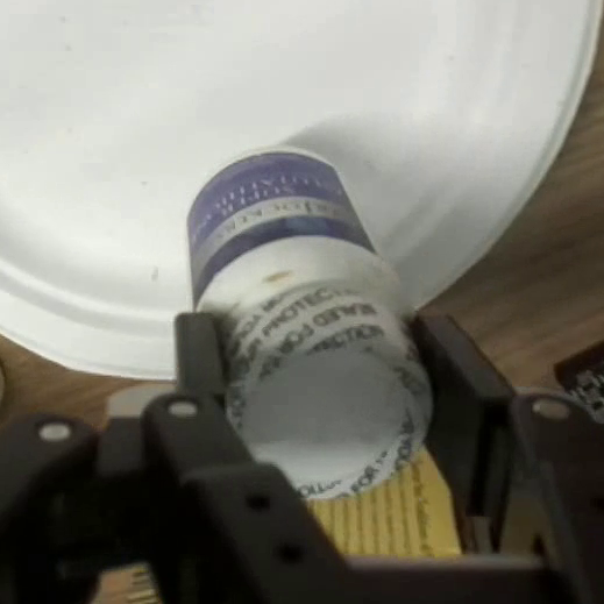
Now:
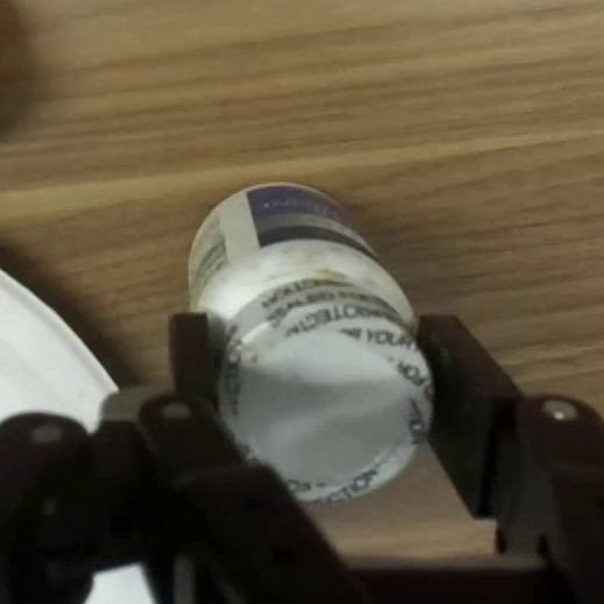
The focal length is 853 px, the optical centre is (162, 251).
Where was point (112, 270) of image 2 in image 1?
out of view
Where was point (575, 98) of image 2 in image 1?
out of view
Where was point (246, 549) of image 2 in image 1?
on the gripper
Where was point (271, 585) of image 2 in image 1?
on the gripper
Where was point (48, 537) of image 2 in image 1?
on the gripper
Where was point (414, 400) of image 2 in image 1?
moved
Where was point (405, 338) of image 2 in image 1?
moved
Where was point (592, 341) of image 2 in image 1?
out of view
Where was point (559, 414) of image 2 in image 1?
on the gripper
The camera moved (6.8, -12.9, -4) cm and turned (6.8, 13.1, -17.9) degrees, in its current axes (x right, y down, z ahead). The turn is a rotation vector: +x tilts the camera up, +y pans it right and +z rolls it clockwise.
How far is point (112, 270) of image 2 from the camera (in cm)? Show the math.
Match in image 1: out of view, so can't triangulate
Depth ≈ 24.1 cm
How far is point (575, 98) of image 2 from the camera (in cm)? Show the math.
Match in image 1: out of view, so can't triangulate
Depth ≈ 21.5 cm
